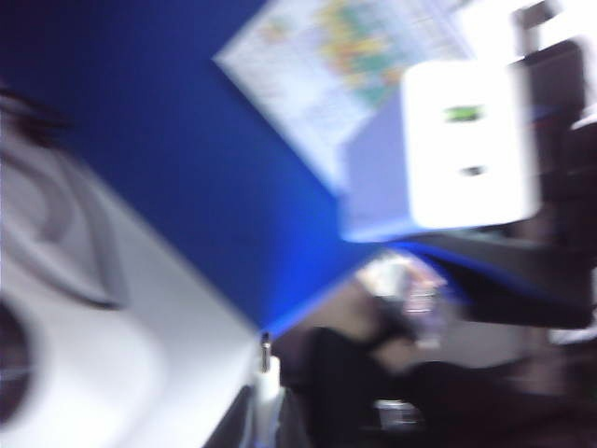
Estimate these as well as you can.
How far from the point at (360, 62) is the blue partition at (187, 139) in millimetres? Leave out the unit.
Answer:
241
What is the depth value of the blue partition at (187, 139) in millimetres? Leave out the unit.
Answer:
549
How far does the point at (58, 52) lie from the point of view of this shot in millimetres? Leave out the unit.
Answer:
532
